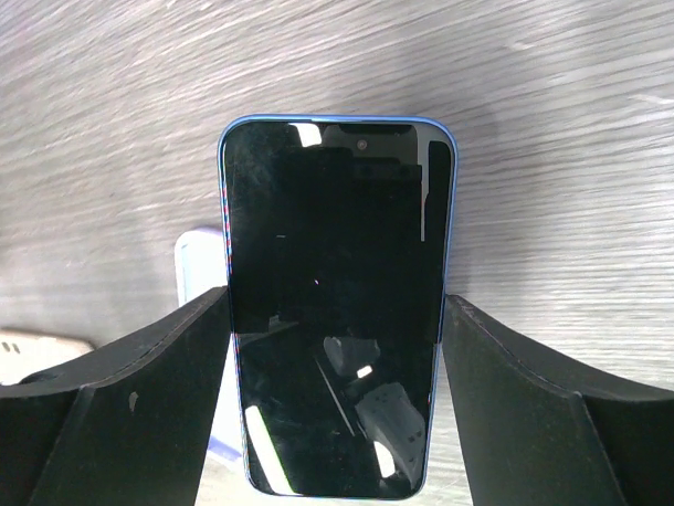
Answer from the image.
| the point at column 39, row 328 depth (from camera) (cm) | 36 |
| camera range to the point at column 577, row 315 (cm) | 17 |
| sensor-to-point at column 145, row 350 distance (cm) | 9 |
